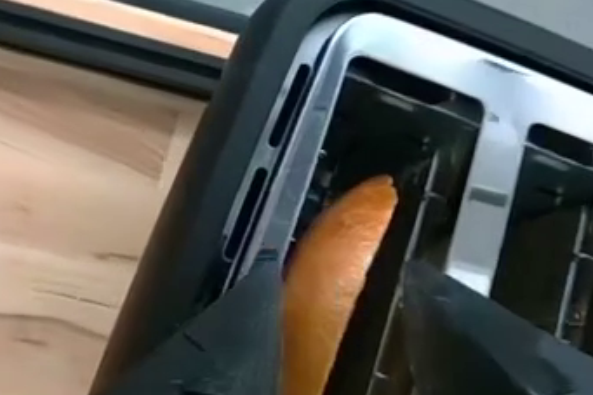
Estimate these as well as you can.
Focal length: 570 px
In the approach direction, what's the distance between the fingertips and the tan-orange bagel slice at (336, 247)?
Around 0.6 in forward.

